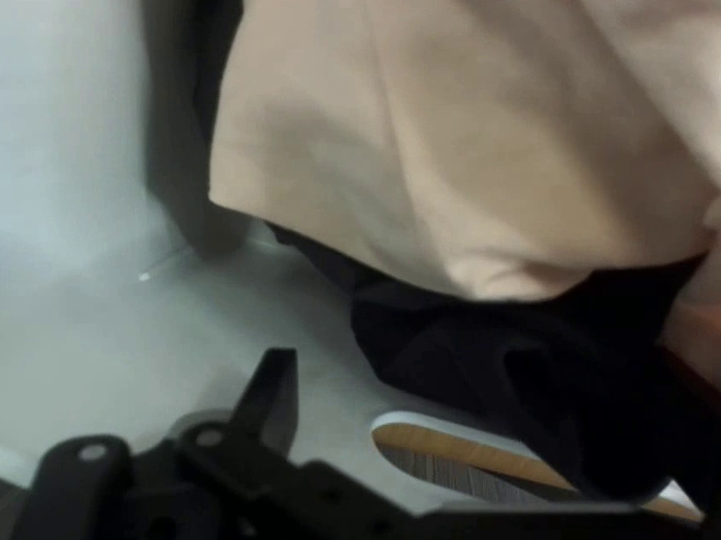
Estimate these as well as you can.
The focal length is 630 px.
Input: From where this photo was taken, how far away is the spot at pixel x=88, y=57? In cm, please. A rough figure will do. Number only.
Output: 14
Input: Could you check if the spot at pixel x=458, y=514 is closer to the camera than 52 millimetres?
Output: Nope.
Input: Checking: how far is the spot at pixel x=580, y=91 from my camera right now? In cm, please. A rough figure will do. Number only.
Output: 11
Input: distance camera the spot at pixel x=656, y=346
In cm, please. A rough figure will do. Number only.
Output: 15
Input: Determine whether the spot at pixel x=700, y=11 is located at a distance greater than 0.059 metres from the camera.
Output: Yep.
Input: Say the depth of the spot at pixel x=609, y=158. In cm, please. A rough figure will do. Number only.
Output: 11
